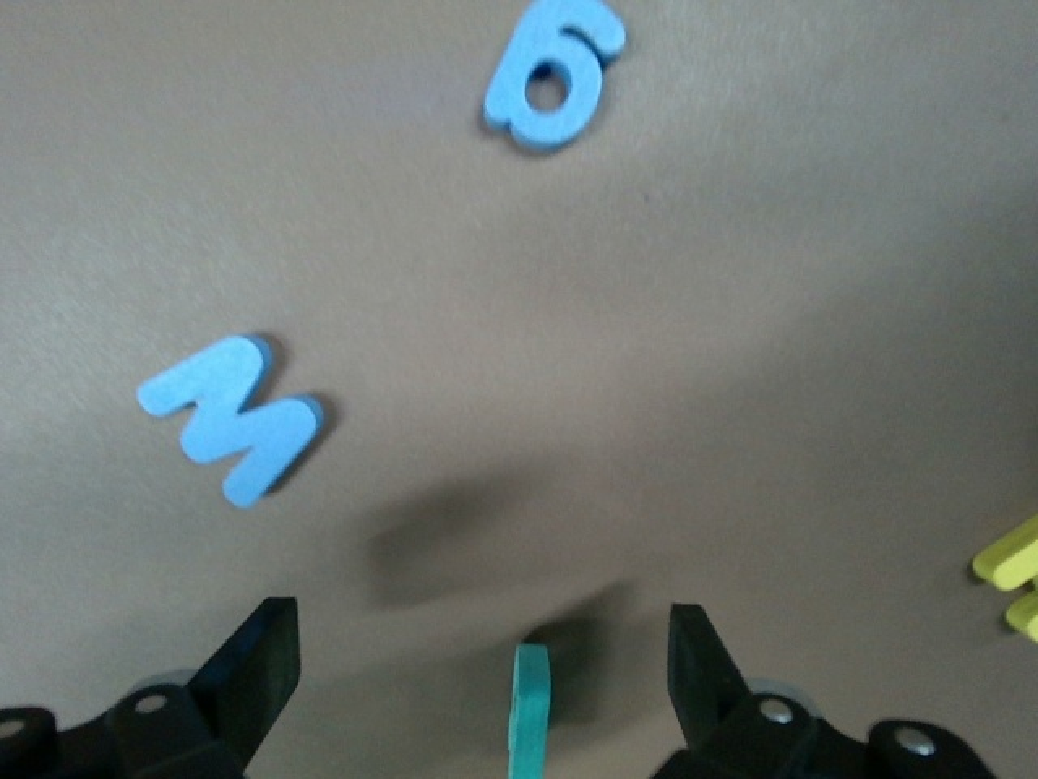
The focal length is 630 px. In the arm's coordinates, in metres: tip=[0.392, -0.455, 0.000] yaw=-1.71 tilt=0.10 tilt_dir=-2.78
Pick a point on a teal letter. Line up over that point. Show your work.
Teal letter: at (529, 710)
Where the gripper would land: (485, 618)
Offset right in the image ≈ 0.012 m
Offset up in the image ≈ -0.010 m
Image right, in the arm's axes = (cos(yaw), sin(yaw)) = (cos(-1.71), sin(-1.71)) = (-0.139, -0.990)
Image up, in the arm's axes = (-sin(yaw), cos(yaw)) = (0.990, -0.139)
Move = offset right · image right + offset up · image up = 0.012 · (-0.139, -0.990) + (-0.010) · (0.990, -0.139) = (-0.012, -0.010) m
Goal = tip + move = (0.392, -0.455) + (-0.012, -0.010) = (0.380, -0.465) m
Distance to move = √((-0.012)² + (-0.010)²) = 0.016 m
Lined up before moving (within 0.02 m)? 0.016 < 0.02, so yes
